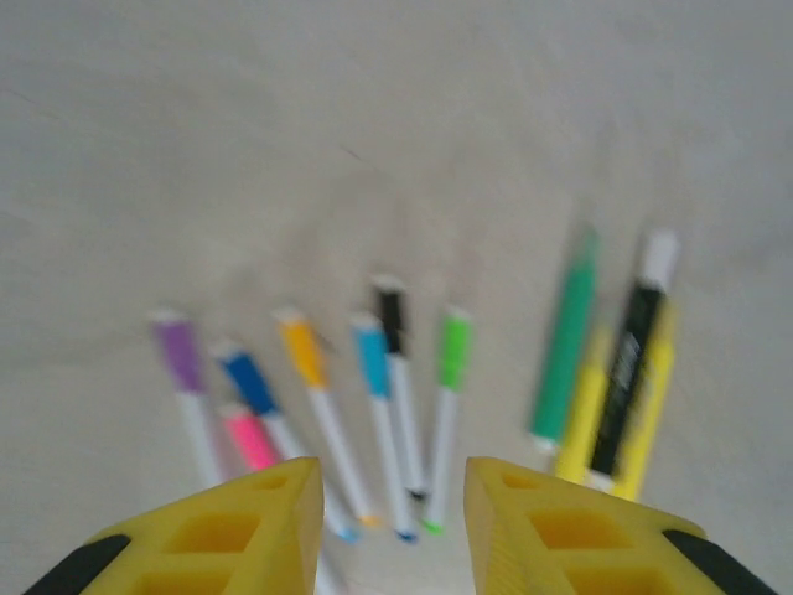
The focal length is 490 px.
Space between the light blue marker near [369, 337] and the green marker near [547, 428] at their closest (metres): 0.069 m
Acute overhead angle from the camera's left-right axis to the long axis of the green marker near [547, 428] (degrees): 73 degrees
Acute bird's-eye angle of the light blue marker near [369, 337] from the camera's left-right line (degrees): 78 degrees
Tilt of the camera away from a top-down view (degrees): 10 degrees
